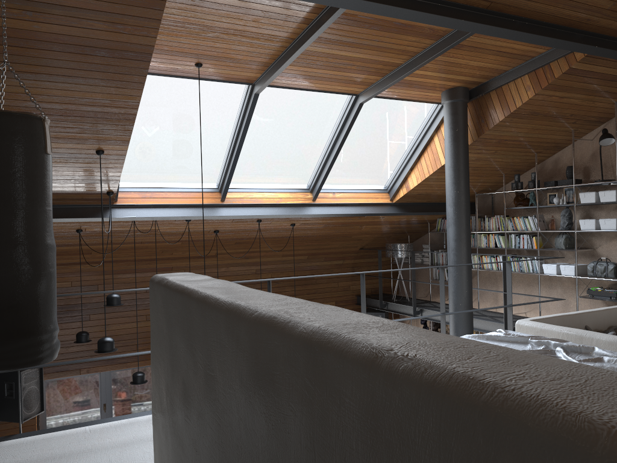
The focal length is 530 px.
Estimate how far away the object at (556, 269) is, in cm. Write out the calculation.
Opposite edges: (542, 265), (567, 265)
True size ≈ 34.2 cm
Size in the image = 567 - 542 = 25 px
Depth = focal length · true size / size in the image = 530 · 34.2 / 25 = 725.0 cm
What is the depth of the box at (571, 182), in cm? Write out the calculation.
Opposite edges: (557, 183), (582, 181)
True size ≈ 31.8 cm
Size in the image = √((582 - 557)² + (183 - 181)²) = 25 px
Depth = focal length · true size / size in the image = 530 · 31.8 / 25 = 674.2 cm
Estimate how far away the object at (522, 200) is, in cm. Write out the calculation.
Opposite edges: (515, 195), (534, 195)
True size ≈ 26.5 cm
Size in the image = 534 - 515 = 19 px
Depth = focal length · true size / size in the image = 530 · 26.5 / 19 = 739.2 cm
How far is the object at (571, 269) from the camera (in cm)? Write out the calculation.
Opposite edges: (560, 270), (587, 270)
True size ≈ 34.8 cm
Size in the image = 587 - 560 = 27 px
Depth = focal length · true size / size in the image = 530 · 34.8 / 27 = 683.1 cm
